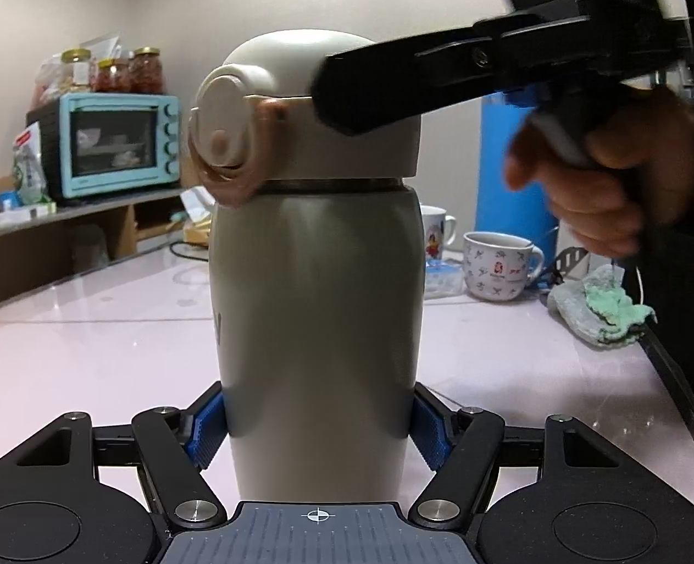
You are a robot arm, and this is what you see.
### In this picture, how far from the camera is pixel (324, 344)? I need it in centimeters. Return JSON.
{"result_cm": 9.4}

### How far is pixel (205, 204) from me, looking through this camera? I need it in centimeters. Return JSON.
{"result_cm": 69.0}

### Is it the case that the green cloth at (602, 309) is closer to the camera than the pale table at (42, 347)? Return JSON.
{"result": false}

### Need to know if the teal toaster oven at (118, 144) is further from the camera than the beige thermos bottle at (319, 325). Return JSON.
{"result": true}

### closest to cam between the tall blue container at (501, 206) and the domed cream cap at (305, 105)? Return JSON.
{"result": "domed cream cap"}

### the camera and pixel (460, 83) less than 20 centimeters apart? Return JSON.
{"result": true}

